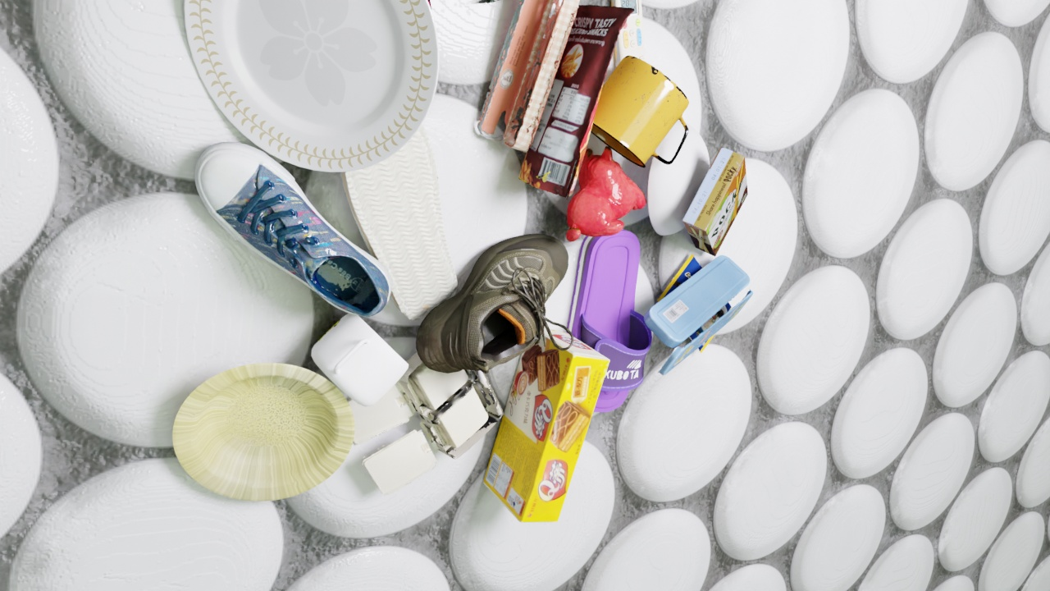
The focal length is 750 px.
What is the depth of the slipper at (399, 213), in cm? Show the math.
Opposite edges: (384, 159), (429, 308)
Actual span across the view ≈ 17.2 cm
Span in pixels = √((429 − 384)² + (308 − 159)²) = 156 px
Distance from the camera = focal length × actual span ÷ span in pixels = 750 × 17.2 ÷ 156 = 82.7 cm
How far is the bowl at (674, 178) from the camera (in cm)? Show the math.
Opposite edges: (694, 129), (653, 229)
Actual span across the view ≈ 14.0 cm
Span in pixels = √((694 − 653)² + (229 − 129)²) = 108 px
Distance from the camera = focal length × actual span ÷ span in pixels = 750 × 14.0 ÷ 108 = 97.2 cm
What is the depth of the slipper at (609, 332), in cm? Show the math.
Opposite edges: (596, 236), (619, 407)
Actual span across the view ≈ 23.0 cm
Span in pixels = √((619 − 596)² + (407 − 236)²) = 173 px
Distance from the camera = focal length × actual span ÷ span in pixels = 750 × 23.0 ÷ 173 = 99.7 cm
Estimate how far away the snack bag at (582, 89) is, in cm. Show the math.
Opposite edges: (601, 6), (539, 189)
Actual span across the view ≈ 21.7 cm
Span in pixels = √((601 − 539)² + (189 − 6)²) = 193 px
Distance from the camera = focal length × actual span ÷ span in pixels = 750 × 21.7 ÷ 193 = 84.3 cm
